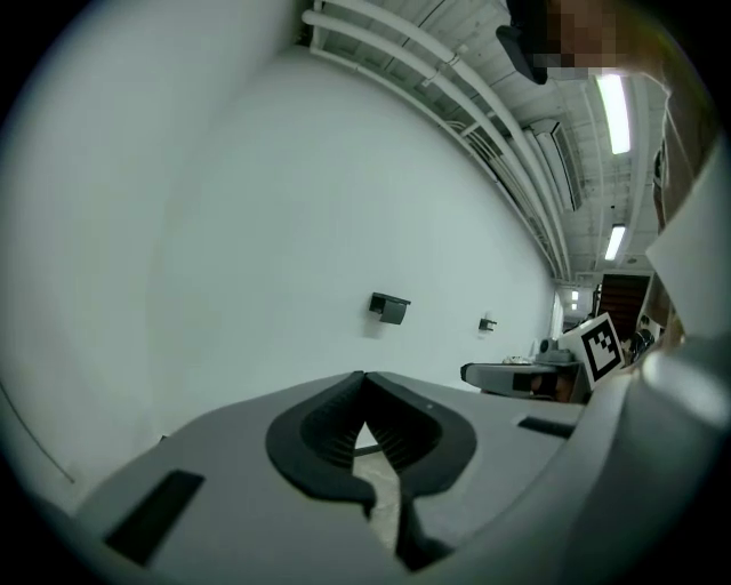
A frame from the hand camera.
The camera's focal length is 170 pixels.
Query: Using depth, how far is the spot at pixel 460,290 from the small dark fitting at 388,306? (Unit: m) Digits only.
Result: 0.74
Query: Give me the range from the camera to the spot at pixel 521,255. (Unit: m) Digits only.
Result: 1.83
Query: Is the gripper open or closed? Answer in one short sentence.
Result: The gripper looks nearly closed, with its fingertips together at the top.
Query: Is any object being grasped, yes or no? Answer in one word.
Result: No
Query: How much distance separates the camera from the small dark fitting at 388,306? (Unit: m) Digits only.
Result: 0.82
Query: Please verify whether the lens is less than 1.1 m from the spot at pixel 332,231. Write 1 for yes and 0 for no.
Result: 1
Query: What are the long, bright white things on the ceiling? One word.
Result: Lights
